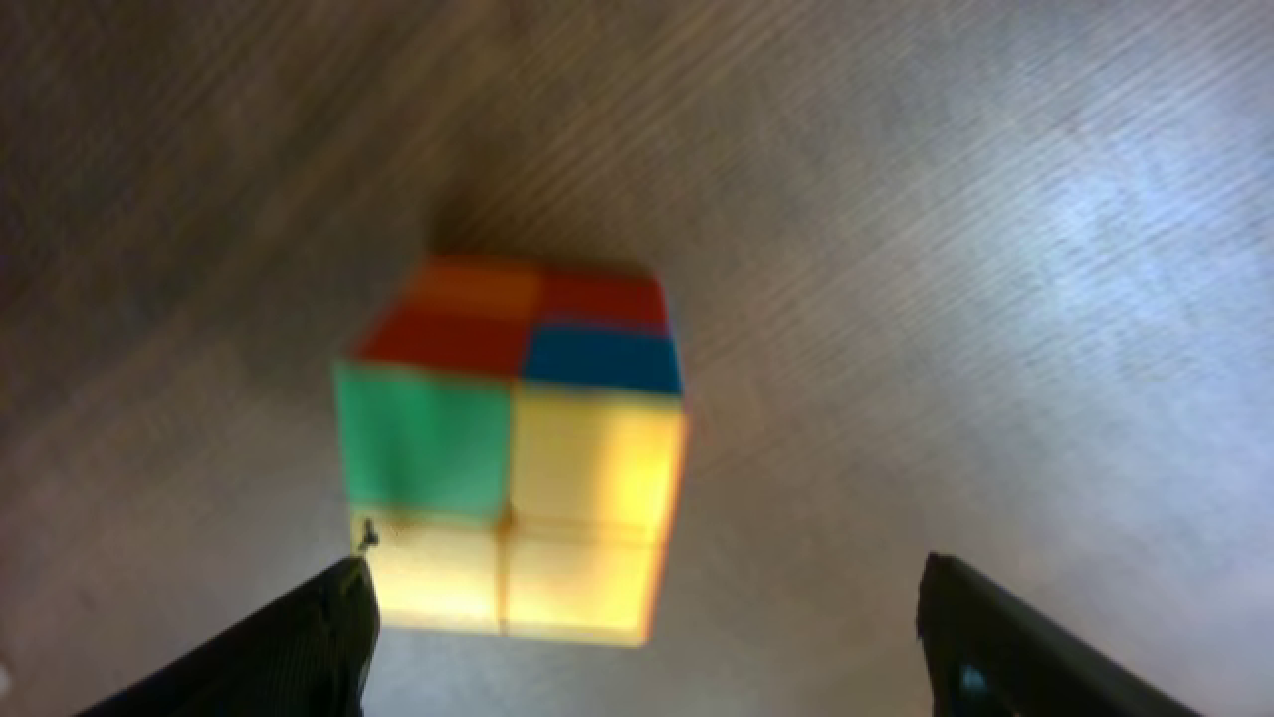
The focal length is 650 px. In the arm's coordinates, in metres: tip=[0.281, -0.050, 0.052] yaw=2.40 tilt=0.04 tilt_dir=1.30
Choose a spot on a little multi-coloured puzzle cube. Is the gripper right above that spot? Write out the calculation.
Little multi-coloured puzzle cube: pixel (510, 379)
Spot straight below the gripper: (629, 542)
Gap right in the image ≈ -0.018 m
Gap up in the image ≈ 0.028 m
Image right, in the arm's axes = (cos(yaw), sin(yaw)) = (cos(2.40), sin(2.40)) = (-0.737, 0.675)
Image up, in the arm's axes = (-sin(yaw), cos(yaw)) = (-0.675, -0.737)
Move = gap right · image right + gap up · image up = -0.018 · (-0.737, 0.675) + 0.028 · (-0.675, -0.737) = (-0.006, -0.033) m
Target = tip + move = (0.281, -0.050) + (-0.006, -0.033) = (0.275, -0.083) m
Length of the move = √((-0.006)² + (-0.033)²) = 0.034 m
Lined up (within 0.02 m)? 0.034 ≥ 0.02, so no
